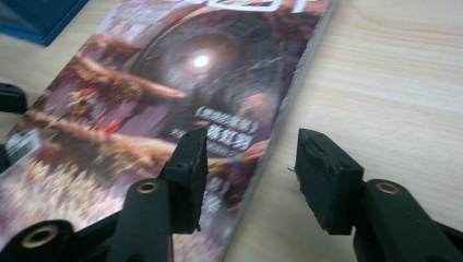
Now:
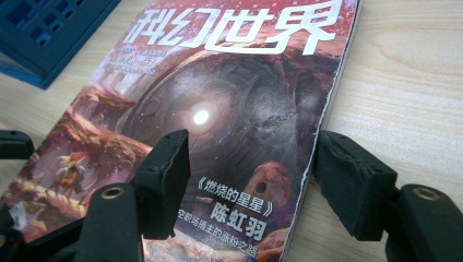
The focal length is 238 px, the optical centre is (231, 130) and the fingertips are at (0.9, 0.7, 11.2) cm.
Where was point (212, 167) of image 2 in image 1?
[209, 99]
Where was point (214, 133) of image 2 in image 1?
[212, 73]
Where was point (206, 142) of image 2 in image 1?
[205, 80]
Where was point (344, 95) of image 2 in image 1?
[324, 47]
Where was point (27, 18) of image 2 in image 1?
out of view
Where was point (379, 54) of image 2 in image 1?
[356, 14]
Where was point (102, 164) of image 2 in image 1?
[111, 97]
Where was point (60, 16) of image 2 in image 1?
out of view
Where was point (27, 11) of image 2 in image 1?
out of view
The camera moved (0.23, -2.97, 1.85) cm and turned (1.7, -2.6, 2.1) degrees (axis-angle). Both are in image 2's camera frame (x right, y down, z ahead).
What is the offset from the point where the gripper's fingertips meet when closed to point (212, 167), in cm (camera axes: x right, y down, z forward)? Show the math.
Same point in image 1: (209, 99)
Lens distortion: small
Without the rotation = (209, 99) rotated by (-1.7, 2.6, -2.1) degrees = (219, 107)
Shift in y = 107 - 167 = -60 px
Pixels from centre = 107 - 130 = -23 px
Depth = (focal length * move down - pixels from centre * move ahead) / shift = (238 * (-2.97) - (-23) * 1.85) / (-60) = (-706.86 - (-42.55)) / (-60) = -664.31 / (-60) = 11.1 cm
Right of the camera = (x - centre x) * depth / focal length = (212 - 231) * 11.1 / 238 = -0.9 cm
Down from the camera = (y - centre y) * depth / focal length = (167 - 130) * 11.1 / 238 = 1.7 cm
Offset = (right, down, depth) - fingertips = (-0.9, 1.7, 11.1) - (0.9, 0.7, 11.2) = (-1.8, 1.0, -0.1) cm
Would the fingertips close on that exact spot? yes
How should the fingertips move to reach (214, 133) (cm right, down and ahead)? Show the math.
Same point in image 1: (212, 73)
Lens distortion: small
Without the rotation = (212, 73) rotated by (-1.7, 2.6, -2.1) degrees = (221, 81)
Shift in y = 81 - 133 = -52 px
Pixels from centre = 81 - 130 = -49 px
Depth = (focal length * move down - pixels from centre * move ahead) / shift = (238 * (-2.97) - (-49) * 1.85) / (-52) = (-706.86 - (-90.65)) / (-52) = -616.21 / (-52) = 11.9 cm
Right of the camera = (x - centre x) * depth / focal length = (214 - 231) * 11.9 / 238 = -0.9 cm
Down from the camera = (y - centre y) * depth / focal length = (133 - 130) * 11.9 / 238 = 0.2 cm
Offset = (right, down, depth) - fingertips = (-0.9, 0.2, 11.9) - (0.9, 0.7, 11.2) = (-1.8, -0.5, 0.7) cm
Would the fingertips close on that exact spot? maybe
